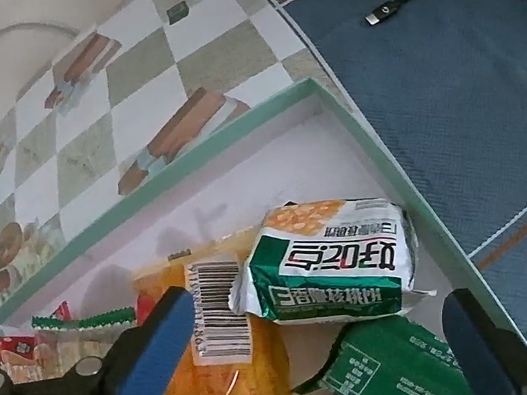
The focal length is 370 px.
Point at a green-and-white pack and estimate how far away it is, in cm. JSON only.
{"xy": [333, 259], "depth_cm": 13.3}
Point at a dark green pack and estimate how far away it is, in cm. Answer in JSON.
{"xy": [399, 379], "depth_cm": 12.5}
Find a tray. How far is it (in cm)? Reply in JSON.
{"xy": [228, 179], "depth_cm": 20.6}
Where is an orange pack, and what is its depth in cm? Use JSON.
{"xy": [219, 379], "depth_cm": 11.8}
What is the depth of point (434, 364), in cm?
12.5
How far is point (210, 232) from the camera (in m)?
0.196
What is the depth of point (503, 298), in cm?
15.2
